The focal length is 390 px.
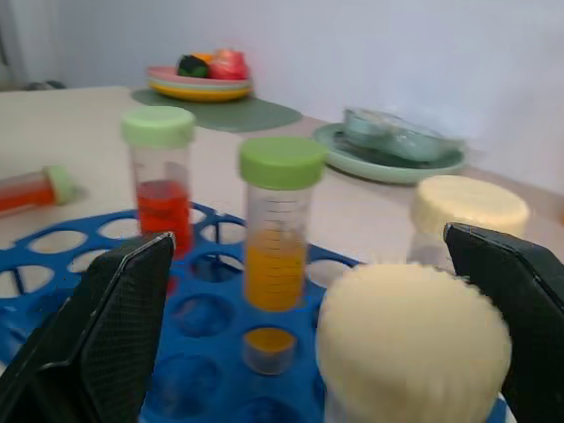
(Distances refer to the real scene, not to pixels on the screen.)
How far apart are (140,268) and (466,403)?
0.062m

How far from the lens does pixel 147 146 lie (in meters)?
0.175

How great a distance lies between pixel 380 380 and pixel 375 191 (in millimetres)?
385

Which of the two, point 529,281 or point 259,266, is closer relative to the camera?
point 529,281

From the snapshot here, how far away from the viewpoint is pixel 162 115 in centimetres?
18.5

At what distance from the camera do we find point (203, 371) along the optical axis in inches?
5.93

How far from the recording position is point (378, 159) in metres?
0.463

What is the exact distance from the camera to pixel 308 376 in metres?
0.146

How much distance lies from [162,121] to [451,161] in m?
0.395

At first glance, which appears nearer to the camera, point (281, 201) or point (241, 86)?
point (281, 201)

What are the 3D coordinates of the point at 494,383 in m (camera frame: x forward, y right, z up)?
(0.063, 0.034, -0.028)

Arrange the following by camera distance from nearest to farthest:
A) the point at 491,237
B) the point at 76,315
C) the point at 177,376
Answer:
the point at 76,315
the point at 491,237
the point at 177,376

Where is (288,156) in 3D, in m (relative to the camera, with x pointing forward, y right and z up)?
(0.150, 0.003, 0.021)

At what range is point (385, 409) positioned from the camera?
0.209ft

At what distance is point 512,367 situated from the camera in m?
0.072

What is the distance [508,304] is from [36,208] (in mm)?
361

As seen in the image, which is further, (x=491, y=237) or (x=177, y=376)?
(x=177, y=376)

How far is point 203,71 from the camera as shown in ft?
2.369

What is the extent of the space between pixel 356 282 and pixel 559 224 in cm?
41.4

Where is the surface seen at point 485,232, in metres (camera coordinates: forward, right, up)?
(0.089, 0.046, -0.005)

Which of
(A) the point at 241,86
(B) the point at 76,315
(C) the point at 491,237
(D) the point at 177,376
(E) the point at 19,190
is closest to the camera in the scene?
(B) the point at 76,315

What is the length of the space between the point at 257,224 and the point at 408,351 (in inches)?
3.99

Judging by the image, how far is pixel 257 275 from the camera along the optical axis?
0.560 feet
